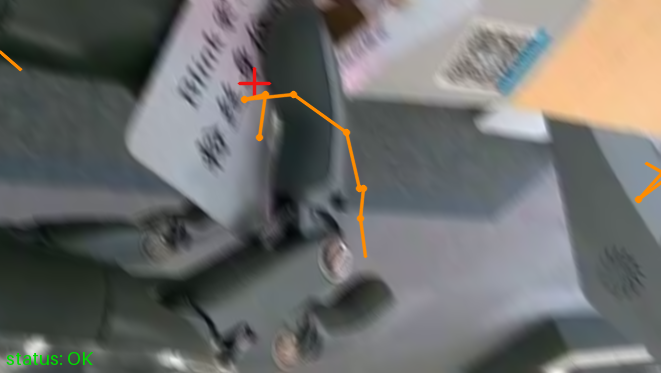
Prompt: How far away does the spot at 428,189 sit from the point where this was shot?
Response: 5.4 ft

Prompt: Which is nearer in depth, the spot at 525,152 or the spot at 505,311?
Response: the spot at 525,152

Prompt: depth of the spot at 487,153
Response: 5.1 ft

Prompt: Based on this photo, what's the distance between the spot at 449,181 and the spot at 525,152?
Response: 0.7 ft

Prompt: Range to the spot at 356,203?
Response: 5.2 ft

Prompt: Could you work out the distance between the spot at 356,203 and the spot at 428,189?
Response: 0.7 ft

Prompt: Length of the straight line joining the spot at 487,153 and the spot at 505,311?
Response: 4.1 ft

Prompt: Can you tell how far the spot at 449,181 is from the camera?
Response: 5.3 ft

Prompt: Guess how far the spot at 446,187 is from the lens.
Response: 5.4 ft

